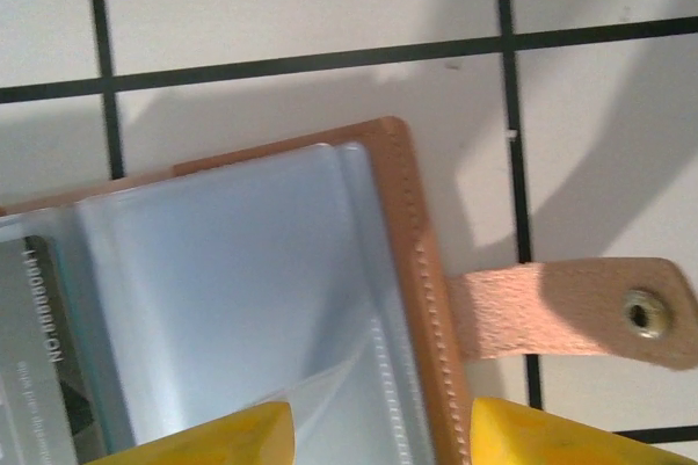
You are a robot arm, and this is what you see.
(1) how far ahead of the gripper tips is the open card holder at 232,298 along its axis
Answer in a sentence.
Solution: Measured along the approach axis, the fingertips are short of the open card holder at 232,298 by 24 mm.
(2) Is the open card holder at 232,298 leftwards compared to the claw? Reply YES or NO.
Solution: YES
